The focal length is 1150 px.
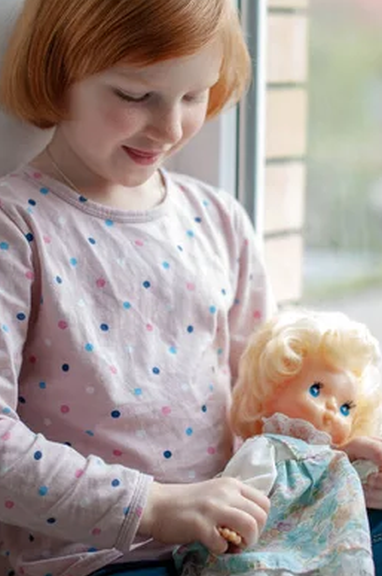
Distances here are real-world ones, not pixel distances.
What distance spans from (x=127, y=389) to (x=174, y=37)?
14.2 inches

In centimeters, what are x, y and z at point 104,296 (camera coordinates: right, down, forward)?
(-9, 1, 121)

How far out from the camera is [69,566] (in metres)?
1.15

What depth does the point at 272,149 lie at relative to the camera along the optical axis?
62.8 inches

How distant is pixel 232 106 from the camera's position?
143 centimetres

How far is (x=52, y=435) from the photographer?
1.18 m

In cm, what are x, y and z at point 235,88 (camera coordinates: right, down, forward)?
(5, -23, 134)

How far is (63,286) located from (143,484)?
22 centimetres

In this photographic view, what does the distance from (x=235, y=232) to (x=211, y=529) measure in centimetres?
44

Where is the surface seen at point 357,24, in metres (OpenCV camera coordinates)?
(0.22, -0.34, 1.49)

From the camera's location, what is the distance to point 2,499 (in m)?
1.08

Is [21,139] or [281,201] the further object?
[281,201]

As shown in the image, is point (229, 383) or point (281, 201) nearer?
point (229, 383)

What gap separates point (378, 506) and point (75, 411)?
0.35 meters

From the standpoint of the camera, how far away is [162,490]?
1102 millimetres

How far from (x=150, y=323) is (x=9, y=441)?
23 centimetres

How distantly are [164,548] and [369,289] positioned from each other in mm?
532

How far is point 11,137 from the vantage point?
130 centimetres

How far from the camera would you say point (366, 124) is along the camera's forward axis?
1506 millimetres

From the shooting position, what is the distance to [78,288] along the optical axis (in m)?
1.19

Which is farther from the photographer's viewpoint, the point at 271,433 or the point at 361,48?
the point at 361,48
